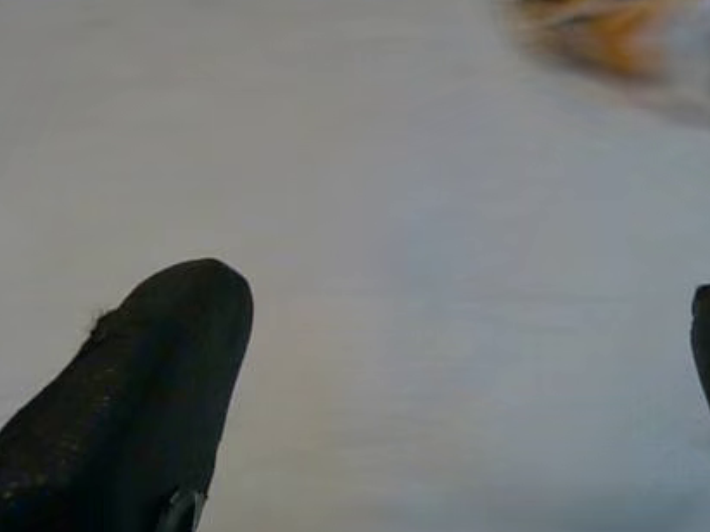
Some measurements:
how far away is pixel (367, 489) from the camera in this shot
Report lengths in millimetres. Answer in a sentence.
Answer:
The depth of pixel (367, 489) is 323 mm.
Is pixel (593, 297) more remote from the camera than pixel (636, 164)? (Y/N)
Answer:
N
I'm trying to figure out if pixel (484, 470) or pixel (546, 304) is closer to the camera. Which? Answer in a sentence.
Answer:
Depth-wise, of pixel (484, 470) and pixel (546, 304), the nearer is pixel (484, 470).
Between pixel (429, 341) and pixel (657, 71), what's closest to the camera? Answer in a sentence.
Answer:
Between pixel (429, 341) and pixel (657, 71), the one more in the foreground is pixel (429, 341).
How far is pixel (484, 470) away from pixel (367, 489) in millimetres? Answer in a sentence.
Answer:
Pixel (484, 470) and pixel (367, 489) are 54 mm apart.
